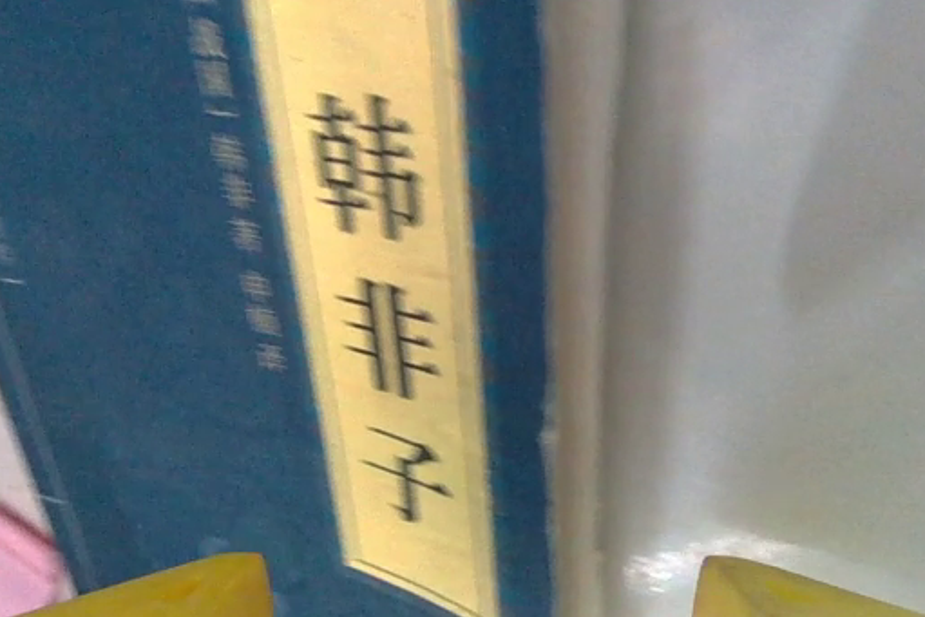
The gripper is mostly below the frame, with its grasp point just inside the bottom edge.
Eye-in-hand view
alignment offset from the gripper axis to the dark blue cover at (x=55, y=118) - 7.0 cm left, then 5.2 cm up
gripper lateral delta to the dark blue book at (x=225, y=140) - 3.7 cm left
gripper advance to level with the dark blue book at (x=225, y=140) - 3.5 cm
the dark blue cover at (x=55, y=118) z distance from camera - 11.5 cm
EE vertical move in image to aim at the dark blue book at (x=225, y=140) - up
